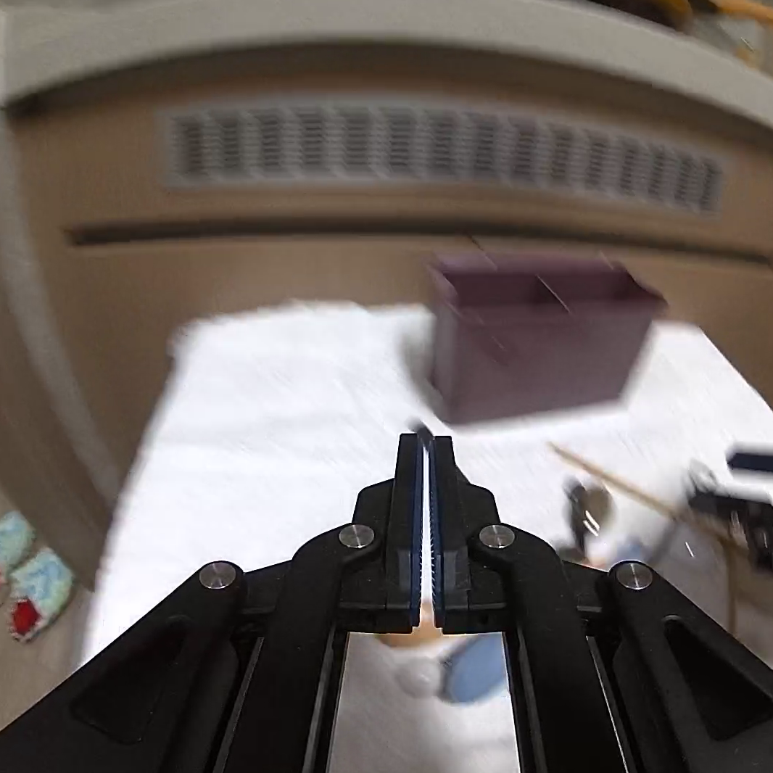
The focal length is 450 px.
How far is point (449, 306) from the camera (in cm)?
29.3
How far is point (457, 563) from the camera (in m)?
0.071
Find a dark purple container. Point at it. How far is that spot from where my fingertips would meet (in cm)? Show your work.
Where the fingertips would meet: pixel (420, 443), depth: about 13.1 cm
Dark purple container: pixel (530, 333), depth: about 30.0 cm
Forward = object depth - fingertip depth = 30.0 - 13.1 = 16.9 cm
Right of the fingertips: about 7.5 cm
Down from the fingertips: about -3.1 cm
Total distance = sqrt(forward^2 + right^2 + down^2) = sqrt(16.9^2 + 7.5^2 + (-3.1)^2) = 18.7 cm
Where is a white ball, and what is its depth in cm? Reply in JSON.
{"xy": [421, 676], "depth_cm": 17.9}
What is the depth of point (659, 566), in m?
0.235
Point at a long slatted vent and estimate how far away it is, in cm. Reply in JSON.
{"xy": [333, 140], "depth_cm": 35.5}
